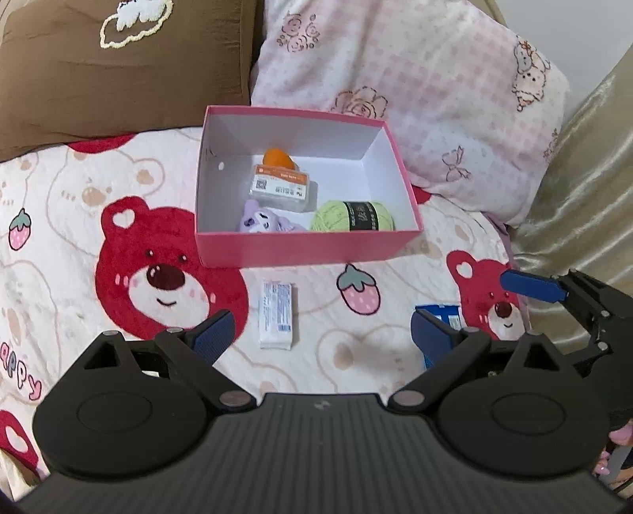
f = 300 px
From the lens, the surface at (435, 378) is about three inches away.
Relative to the camera, the surface at (452, 319) sits at a depth of eighteen inches.
In this image, the depth of the surface at (285, 38) is roughly fifteen inches.
The estimated depth of the surface at (489, 153) from the camera is nineteen inches.
The distance between the lens and the surface at (518, 76) is fifteen inches.
In camera coordinates, the surface at (476, 77) has a depth of sixteen inches.
The surface at (202, 140) appears at a camera distance of fourteen inches.
The surface at (452, 319) lies at a distance from the surface at (489, 153) of about thirteen inches.
